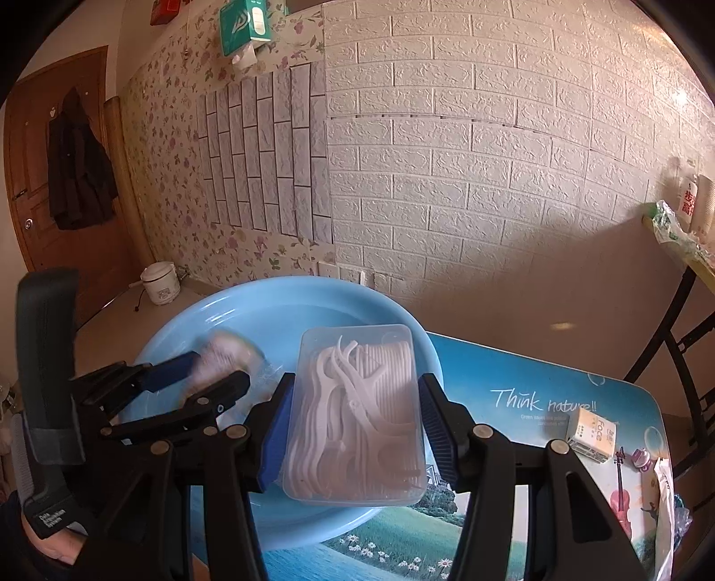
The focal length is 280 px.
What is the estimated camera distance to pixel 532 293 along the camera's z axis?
653mm

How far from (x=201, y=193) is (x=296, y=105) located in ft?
2.18

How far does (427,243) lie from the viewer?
728mm

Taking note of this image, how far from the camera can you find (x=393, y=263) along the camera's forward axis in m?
0.81

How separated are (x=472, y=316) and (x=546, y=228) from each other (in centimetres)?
35.1

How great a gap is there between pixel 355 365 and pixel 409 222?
666 mm

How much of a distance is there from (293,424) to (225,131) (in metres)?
1.09

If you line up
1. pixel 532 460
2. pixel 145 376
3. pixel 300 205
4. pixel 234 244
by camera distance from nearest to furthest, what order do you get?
pixel 532 460, pixel 145 376, pixel 300 205, pixel 234 244

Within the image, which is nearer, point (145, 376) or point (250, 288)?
point (145, 376)

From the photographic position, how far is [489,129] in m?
0.48

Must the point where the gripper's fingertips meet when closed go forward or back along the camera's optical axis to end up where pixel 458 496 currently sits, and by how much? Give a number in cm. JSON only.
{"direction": "forward", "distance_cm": 4.9}

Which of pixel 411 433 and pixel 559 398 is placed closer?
pixel 411 433

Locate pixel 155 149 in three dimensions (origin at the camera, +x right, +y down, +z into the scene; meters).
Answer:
(-1.117, -0.866, 1.003)

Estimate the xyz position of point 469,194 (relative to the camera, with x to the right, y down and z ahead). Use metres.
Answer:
(0.275, -0.279, 0.599)

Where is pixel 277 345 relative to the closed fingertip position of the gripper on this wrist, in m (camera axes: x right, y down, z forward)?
(-0.091, 0.007, 0.166)

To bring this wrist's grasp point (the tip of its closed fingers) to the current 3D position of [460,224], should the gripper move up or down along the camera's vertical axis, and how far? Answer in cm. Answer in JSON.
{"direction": "up", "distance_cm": 25.1}

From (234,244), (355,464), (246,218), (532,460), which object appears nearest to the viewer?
(532,460)

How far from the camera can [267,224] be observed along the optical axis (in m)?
0.95

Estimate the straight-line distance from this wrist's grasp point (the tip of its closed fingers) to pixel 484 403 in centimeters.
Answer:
19.8

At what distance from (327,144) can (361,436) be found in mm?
781

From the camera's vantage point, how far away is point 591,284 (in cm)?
54.3

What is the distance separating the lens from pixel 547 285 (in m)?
0.62

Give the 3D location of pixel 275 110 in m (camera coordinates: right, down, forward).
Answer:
(-0.260, -0.618, 0.668)

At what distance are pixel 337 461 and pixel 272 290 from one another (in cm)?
22.2

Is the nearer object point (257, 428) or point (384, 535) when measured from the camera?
point (257, 428)

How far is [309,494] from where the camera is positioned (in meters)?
0.09

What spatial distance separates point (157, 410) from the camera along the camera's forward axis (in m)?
0.17
